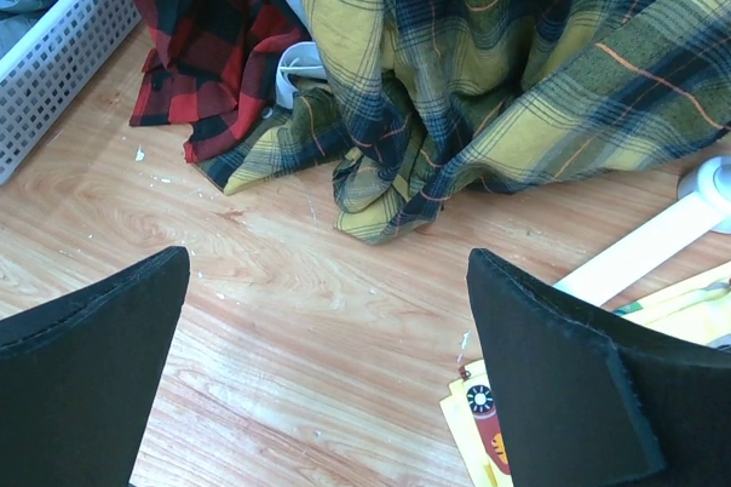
(1) The plaid shirt at (222, 27) sideways from the fingers: how far? [cm] Roughly is fine.
Solution: That's 10 centimetres to the left.
(2) The plaid shirt at (222, 27) — how far ahead of the fingertips along the approach axis? [cm] Roughly is fine.
Solution: About 30 centimetres, forward only.
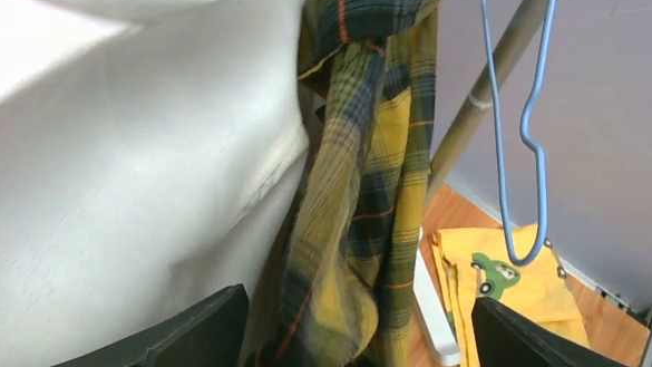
(3) The plaid shirt at (377, 30) — how far ahead of the fingertips along the approach axis? [cm] Roughly is fine.
Solution: About 9 centimetres, forward only.
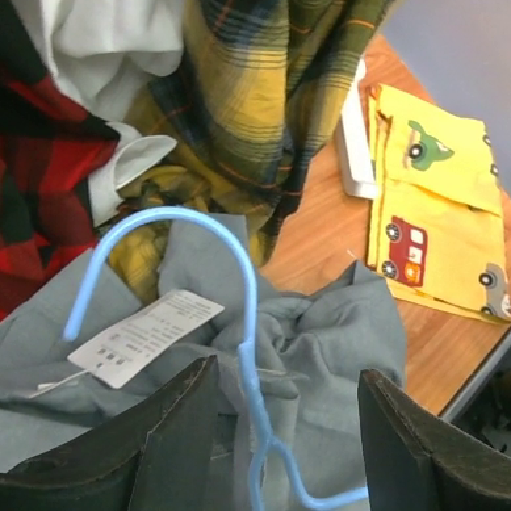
(4) The plaid shirt at (250, 105) — how far ahead of the fingertips along the approach axis? [cm] Roughly is fine.
Solution: About 20 centimetres, forward only.
